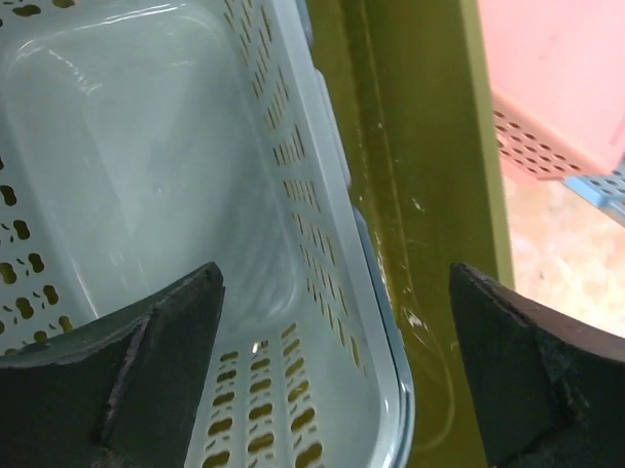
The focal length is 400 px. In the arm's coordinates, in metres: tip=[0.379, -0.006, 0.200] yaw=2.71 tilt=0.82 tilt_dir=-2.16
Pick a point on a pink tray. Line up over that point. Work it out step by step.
Pink tray: pixel (572, 41)
Where the gripper would land: (336, 273)
Error right in the picture ≈ 0.167 m
Error up in the picture ≈ 0.128 m
Picture right, in the arm's axes = (cos(yaw), sin(yaw)) = (cos(2.71), sin(2.71)) = (-0.908, 0.418)
Picture up, in the arm's axes = (-sin(yaw), cos(yaw)) = (-0.418, -0.908)
Move = error right * picture right + error up * picture up = 0.167 * (-0.908, 0.418) + 0.128 * (-0.418, -0.908) = (-0.205, -0.046) m
New position = tip + move = (0.379, -0.006) + (-0.205, -0.046) = (0.174, -0.052) m
Distance to move = sqrt((-0.205)^2 + (-0.046)^2) = 0.210 m
Lined up already (within 0.02 m)? 0.210 >= 0.02, so no
